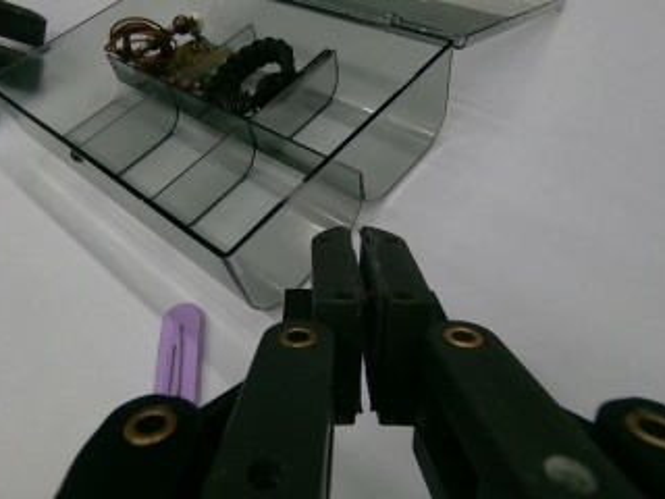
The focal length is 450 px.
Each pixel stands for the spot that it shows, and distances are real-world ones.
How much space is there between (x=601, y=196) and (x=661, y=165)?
0.098 feet

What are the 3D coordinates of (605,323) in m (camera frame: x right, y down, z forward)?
(0.088, 0.024, 0.148)

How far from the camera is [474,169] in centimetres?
19.4

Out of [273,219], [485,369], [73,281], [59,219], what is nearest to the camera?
[485,369]

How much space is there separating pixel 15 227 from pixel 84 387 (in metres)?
0.103

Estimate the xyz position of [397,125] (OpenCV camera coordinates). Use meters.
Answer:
(0.024, -0.046, 0.169)

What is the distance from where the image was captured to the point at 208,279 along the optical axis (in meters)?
0.179

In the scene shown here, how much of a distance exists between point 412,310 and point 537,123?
0.543 feet

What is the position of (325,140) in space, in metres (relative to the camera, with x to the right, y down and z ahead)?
(-0.004, -0.052, 0.215)

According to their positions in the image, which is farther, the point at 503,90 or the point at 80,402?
the point at 503,90

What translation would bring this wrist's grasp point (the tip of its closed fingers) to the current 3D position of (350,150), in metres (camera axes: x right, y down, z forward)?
(0.001, -0.039, 0.037)

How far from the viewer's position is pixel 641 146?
189 mm

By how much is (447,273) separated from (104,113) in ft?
0.699

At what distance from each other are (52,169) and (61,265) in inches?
2.77

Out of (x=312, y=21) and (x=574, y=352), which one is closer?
(x=574, y=352)

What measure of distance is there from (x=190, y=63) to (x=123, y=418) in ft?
0.793

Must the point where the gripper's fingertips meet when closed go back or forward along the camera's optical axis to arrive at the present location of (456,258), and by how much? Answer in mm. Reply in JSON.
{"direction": "forward", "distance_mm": 57}

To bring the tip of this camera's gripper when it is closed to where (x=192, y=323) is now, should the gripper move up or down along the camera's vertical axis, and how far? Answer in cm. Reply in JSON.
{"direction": "down", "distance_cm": 2.0}

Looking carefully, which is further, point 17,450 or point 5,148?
point 5,148

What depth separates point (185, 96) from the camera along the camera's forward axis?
0.215m

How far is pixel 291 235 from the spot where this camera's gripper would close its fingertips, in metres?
0.041

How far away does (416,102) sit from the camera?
17.2 centimetres

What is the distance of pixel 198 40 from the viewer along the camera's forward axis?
0.878 feet

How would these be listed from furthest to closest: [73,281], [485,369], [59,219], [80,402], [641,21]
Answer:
[641,21], [59,219], [73,281], [80,402], [485,369]

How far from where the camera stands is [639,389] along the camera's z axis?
0.446 feet

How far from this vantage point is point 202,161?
181 mm

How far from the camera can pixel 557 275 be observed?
0.161 m
